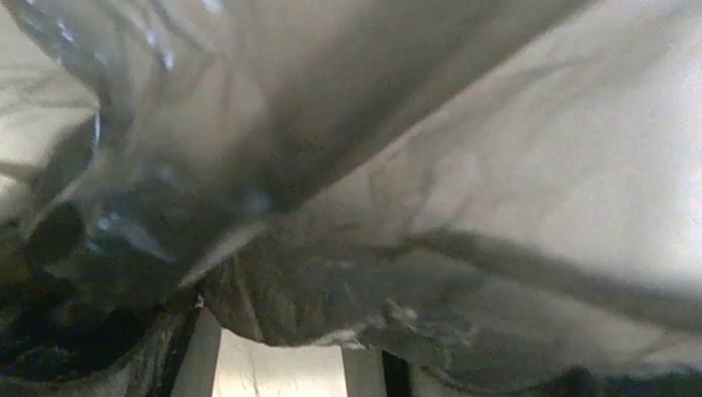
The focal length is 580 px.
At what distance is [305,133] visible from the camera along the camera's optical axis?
13.9cm

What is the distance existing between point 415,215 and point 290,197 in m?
0.032

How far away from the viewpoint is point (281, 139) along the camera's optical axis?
0.452 feet

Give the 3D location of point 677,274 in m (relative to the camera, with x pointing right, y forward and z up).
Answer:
(0.088, 0.167, -0.020)

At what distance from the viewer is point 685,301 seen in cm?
17.2

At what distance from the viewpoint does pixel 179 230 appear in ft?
0.446

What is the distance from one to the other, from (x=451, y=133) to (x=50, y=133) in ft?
0.325

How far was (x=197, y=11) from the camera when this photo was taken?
125mm

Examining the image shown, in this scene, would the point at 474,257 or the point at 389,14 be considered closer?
the point at 389,14

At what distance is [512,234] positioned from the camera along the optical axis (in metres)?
0.157

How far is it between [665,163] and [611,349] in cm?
5.7

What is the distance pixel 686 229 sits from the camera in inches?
6.29

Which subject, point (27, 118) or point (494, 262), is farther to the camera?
point (494, 262)

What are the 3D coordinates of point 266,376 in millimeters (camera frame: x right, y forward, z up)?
(-30, 207, -62)

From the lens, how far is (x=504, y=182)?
15.1 cm

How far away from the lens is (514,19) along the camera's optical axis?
0.134 metres

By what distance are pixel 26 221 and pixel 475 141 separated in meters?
0.112

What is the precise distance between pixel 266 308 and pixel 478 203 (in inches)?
2.36

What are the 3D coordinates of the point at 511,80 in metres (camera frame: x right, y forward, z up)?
(0.039, 0.143, 0.029)

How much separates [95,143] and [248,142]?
0.036m
